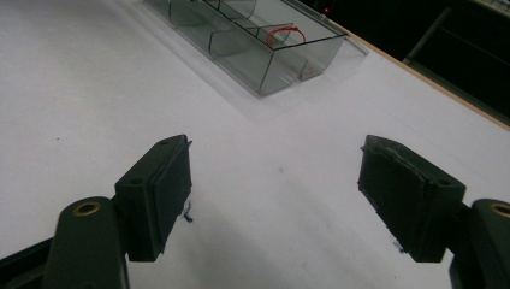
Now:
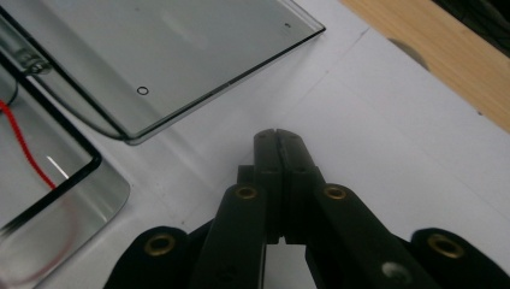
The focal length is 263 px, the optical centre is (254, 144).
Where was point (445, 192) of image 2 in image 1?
[426, 101]
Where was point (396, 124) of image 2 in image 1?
[402, 82]
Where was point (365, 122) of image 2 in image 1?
[390, 78]
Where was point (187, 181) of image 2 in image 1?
[337, 74]
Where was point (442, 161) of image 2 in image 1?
[422, 95]
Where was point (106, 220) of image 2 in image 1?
[319, 74]
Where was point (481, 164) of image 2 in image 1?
[438, 99]
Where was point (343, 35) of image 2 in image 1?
[374, 57]
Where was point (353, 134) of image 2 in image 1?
[387, 80]
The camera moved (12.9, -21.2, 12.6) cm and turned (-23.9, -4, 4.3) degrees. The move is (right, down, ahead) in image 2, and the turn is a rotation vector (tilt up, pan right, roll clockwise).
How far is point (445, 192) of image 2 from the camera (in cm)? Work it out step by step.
Same point in image 1: (426, 101)
Lens distortion: small
With the camera's turn undone = (426, 101) rotated by (23.9, 4, -4.3) degrees = (483, -53)
Shift in y = -53 - 192 = -245 px
Pixels from centre = -53 - 144 = -197 px
Depth = (focal length · move down - pixels from centre · move ahead) / shift = (263 · (-21.2) - (-197) · 12.6) / (-245) = (-5575.6 - (-2482.2)) / (-245) = -3093.4 / (-245) = 12.6 cm
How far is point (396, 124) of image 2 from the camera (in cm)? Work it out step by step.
Same point in image 1: (402, 82)
Lens distortion: small
With the camera's turn undone = (402, 82) rotated by (23.9, 4, -4.3) degrees = (456, -80)
Shift in y = -80 - 124 = -204 px
Pixels from centre = -80 - 144 = -224 px
Depth = (focal length · move down - pixels from centre · move ahead) / shift = (263 · (-21.2) - (-224) · 12.6) / (-204) = (-5575.6 - (-2822.4)) / (-204) = -2753.2 / (-204) = 13.5 cm
